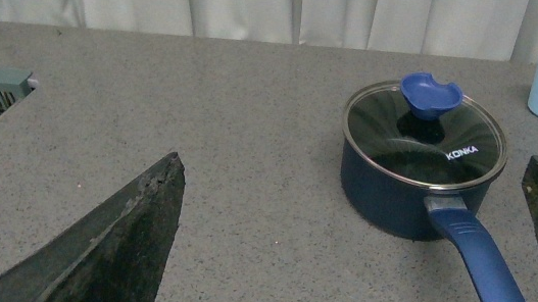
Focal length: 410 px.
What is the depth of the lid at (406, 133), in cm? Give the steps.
Real size ~ 16.3 cm
Endpoints: (343, 120), (505, 154)
Size in the image = sqrt((505 - 343)**2 + (154 - 120)**2) = 166 px
Distance = focal length * real size / size in the image = 410 * 16.3 / 166 = 40.3 cm
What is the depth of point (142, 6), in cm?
72.0
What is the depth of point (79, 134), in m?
0.51
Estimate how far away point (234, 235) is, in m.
0.40
